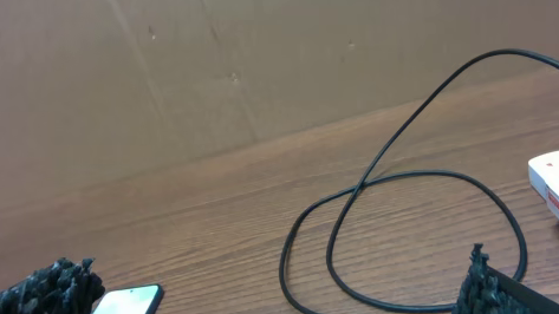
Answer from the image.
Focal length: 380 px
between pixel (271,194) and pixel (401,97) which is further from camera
Pixel (401,97) is further away.
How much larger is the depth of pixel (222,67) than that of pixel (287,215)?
Roughly 16.5 cm farther from the camera.
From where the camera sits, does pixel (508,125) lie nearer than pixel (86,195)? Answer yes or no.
Yes
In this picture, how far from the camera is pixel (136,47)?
Close to 61.4 cm.
